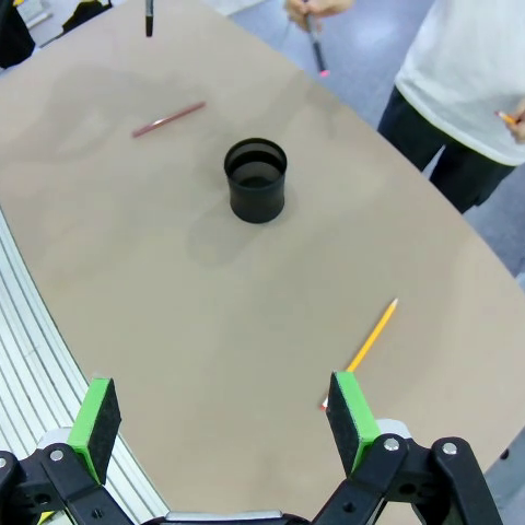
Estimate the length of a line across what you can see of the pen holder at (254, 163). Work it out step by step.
Actual size ≈ 12.0 cm
Edge pixels: (255, 138), (255, 222)
Apparent size = 222 - 138 = 84 px
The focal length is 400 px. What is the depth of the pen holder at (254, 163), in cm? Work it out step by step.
Distance = focal length * actual size / apparent size = 400 * 12.0 / 84 = 57.1 cm
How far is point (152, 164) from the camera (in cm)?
63.8
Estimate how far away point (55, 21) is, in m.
2.319
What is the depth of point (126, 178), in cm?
63.5
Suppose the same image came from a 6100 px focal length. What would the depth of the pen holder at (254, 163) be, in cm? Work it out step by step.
Distance = focal length * actual size / apparent size = 6100 * 12.0 / 84 = 871.4 cm
